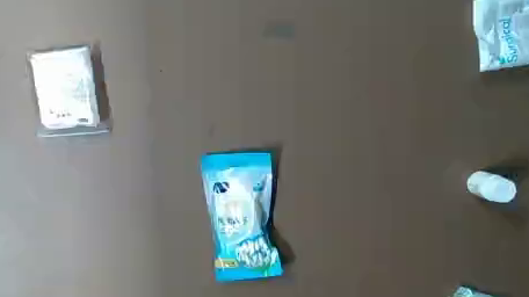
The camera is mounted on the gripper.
After a 90-degree clockwise rotation of the image, is the gauze packet near (237, 179) positioned above or below the white packet near (520, 28)?
Answer: Above
Moving the white packet near (520, 28) which way, right or left, would make it more off-centre in the picture?
Answer: Right
For a loop over y counting up from 0 in top-left-origin pixel coordinates, which is reached first, the gauze packet near (237, 179) or the white packet near (520, 28)?
Answer: The white packet
